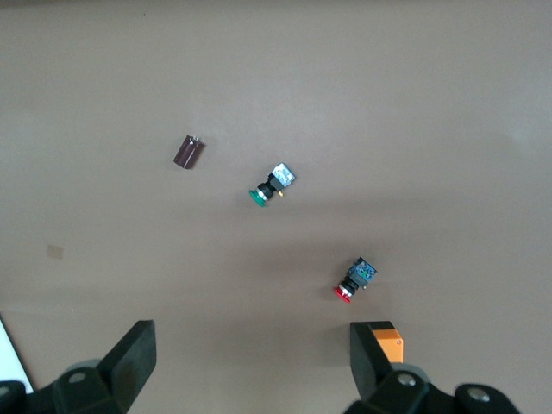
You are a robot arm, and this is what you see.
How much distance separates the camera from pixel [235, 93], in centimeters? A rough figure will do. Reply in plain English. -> About 56 centimeters.
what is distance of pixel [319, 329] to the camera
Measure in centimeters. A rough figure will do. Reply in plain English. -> It's 62 centimeters away.
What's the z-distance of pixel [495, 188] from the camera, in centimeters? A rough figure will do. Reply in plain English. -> Somewhere near 57 centimeters.
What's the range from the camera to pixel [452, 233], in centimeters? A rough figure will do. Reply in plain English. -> The camera is 59 centimeters from pixel [452, 233].
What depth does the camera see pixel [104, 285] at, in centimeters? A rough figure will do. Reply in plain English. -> It's 62 centimeters away.
